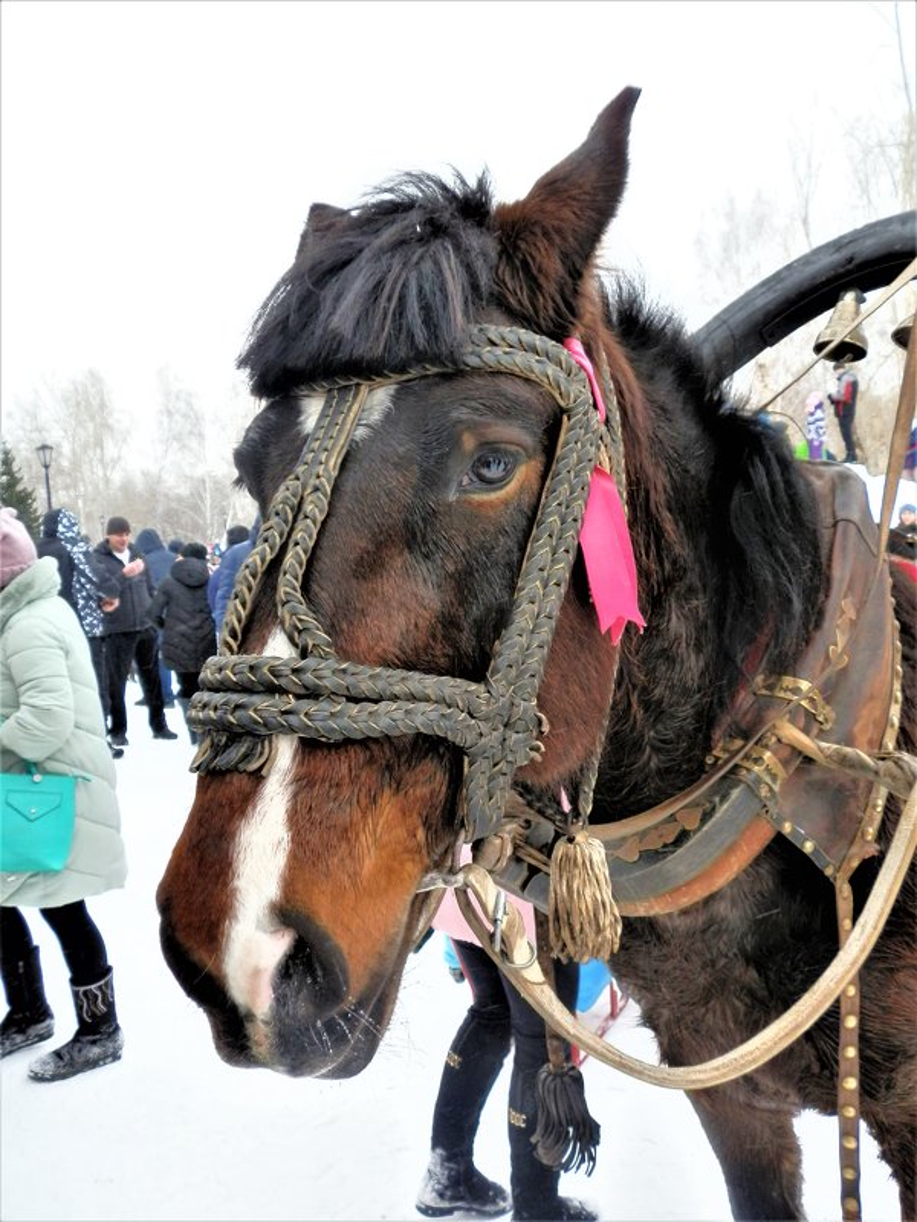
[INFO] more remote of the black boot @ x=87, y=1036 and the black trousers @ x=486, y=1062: the black boot
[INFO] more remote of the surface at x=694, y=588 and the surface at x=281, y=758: the surface at x=694, y=588
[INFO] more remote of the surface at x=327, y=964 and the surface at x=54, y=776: the surface at x=54, y=776
